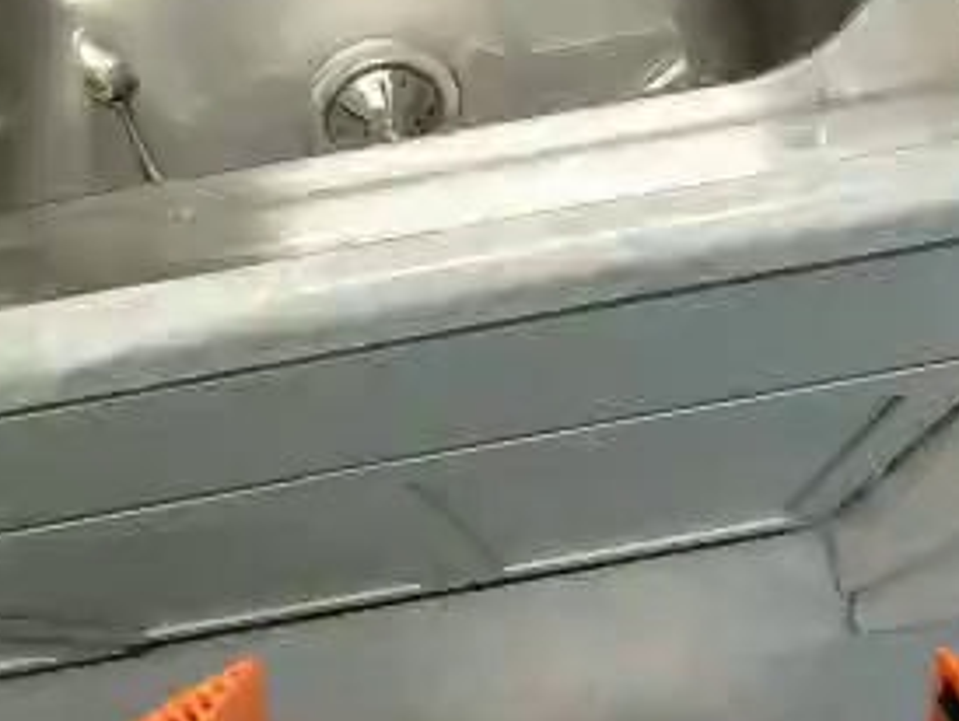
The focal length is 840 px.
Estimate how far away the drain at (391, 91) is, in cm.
56.6
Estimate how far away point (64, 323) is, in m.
0.318
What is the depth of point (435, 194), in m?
0.320
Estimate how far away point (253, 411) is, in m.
0.383
